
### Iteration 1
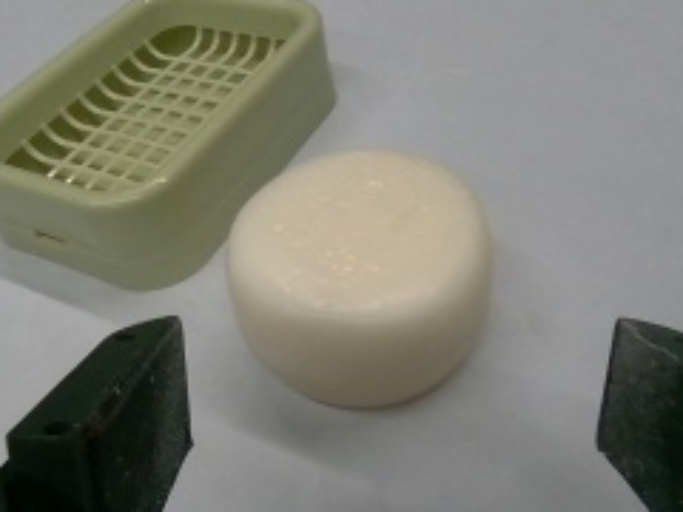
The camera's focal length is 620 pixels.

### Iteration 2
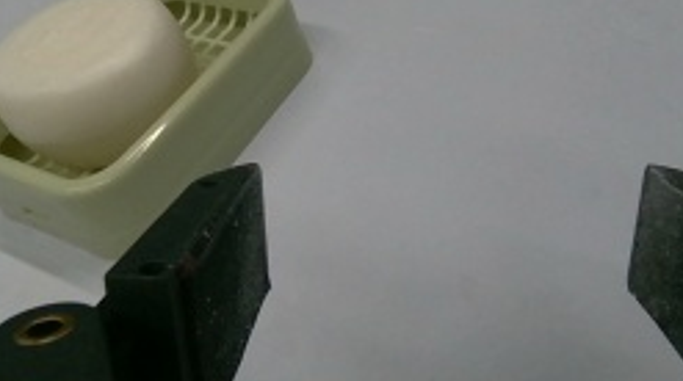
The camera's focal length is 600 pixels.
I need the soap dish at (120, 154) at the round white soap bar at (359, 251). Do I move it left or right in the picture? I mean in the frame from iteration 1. Right.
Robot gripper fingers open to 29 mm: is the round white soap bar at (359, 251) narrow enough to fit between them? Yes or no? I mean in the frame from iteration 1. No.
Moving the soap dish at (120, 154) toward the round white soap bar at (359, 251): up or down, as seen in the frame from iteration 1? Down.
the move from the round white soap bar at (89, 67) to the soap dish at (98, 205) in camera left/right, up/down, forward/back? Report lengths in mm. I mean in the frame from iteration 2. Right 4 mm / down 43 mm / back 3 mm.
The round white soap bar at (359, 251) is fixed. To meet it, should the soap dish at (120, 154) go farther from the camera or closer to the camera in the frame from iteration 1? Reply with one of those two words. Closer.
